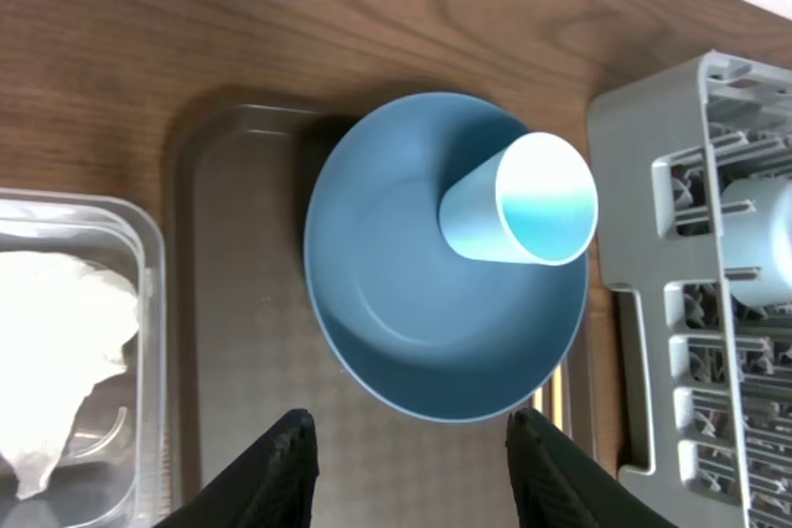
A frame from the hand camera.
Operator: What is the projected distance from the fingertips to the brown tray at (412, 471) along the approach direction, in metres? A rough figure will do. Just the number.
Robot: 0.15
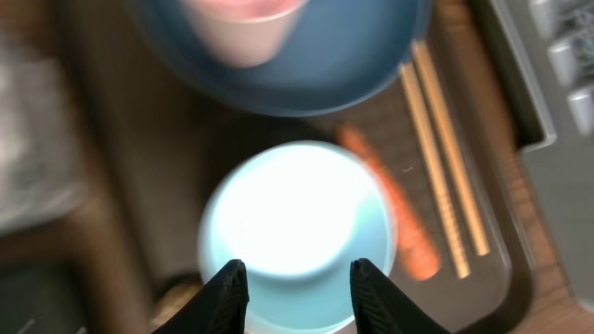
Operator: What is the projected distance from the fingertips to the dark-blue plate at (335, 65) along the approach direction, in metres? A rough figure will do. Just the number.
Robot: 0.19
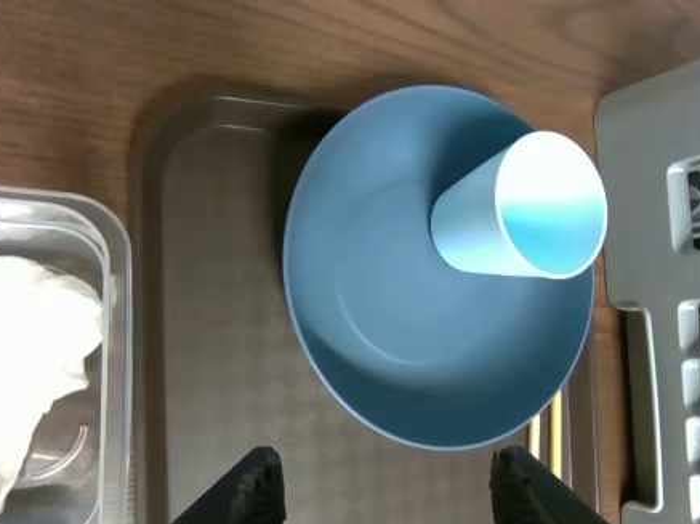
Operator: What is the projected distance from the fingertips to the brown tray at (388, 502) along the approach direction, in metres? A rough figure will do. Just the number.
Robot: 0.16
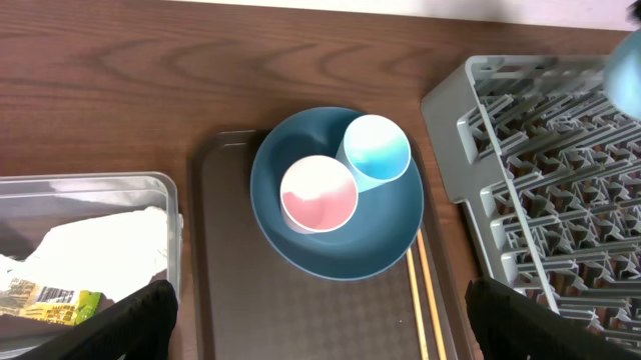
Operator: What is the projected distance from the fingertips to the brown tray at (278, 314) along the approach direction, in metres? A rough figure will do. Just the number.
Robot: 0.18
